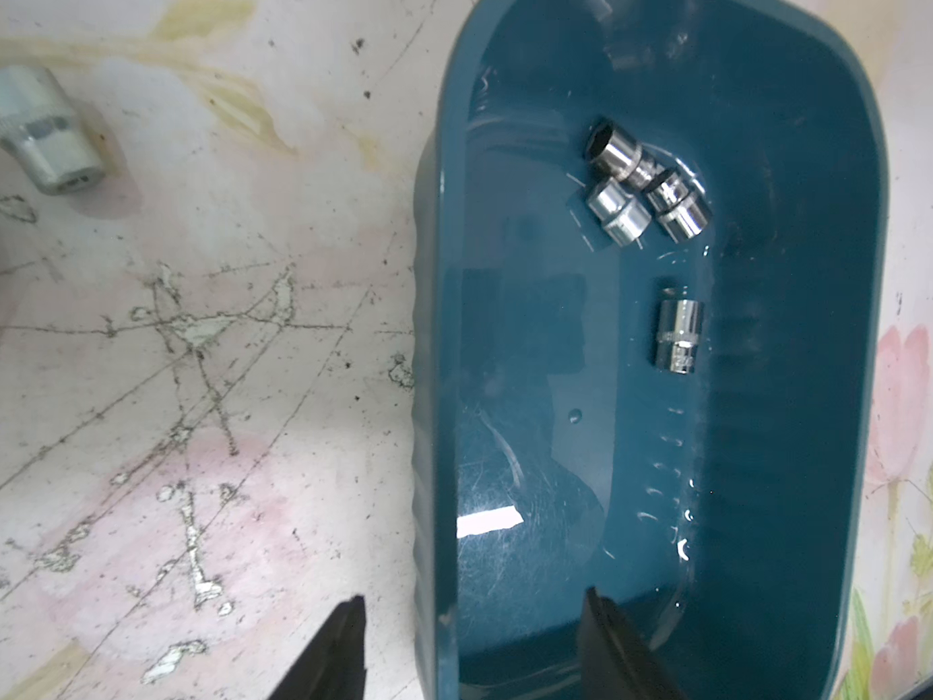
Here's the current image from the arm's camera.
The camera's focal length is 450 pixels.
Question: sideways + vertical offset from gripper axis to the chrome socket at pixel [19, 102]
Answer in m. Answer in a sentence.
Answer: To line the gripper up with the chrome socket at pixel [19, 102] in its own frame, it should move 0.105 metres left and 0.093 metres up.

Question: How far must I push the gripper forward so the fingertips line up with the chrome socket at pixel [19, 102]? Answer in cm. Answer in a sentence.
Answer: In the gripper's forward direction, the gap from the tips to the chrome socket at pixel [19, 102] measures 5.7 centimetres.

